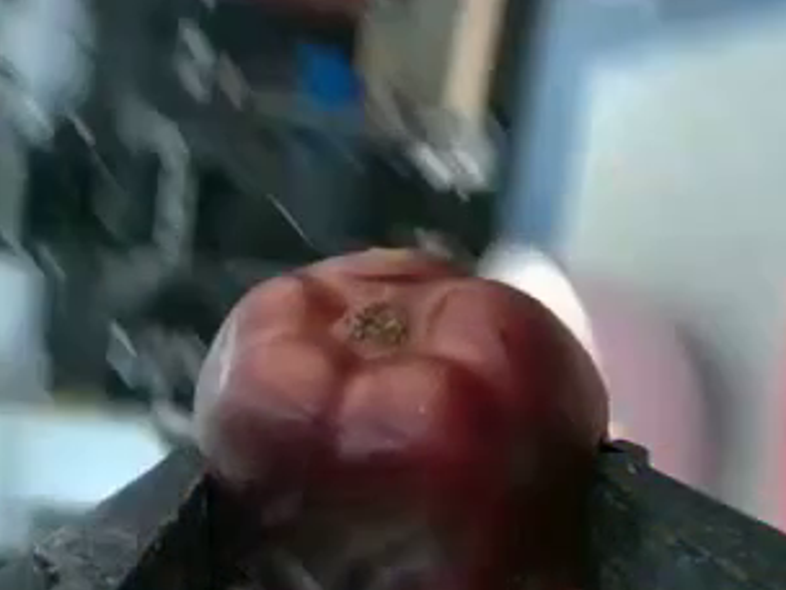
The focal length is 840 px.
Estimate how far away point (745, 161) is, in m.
0.406
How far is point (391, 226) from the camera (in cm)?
68.3
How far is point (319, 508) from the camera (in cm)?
9.5
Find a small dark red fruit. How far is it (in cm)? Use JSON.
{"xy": [402, 397], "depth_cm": 9.2}
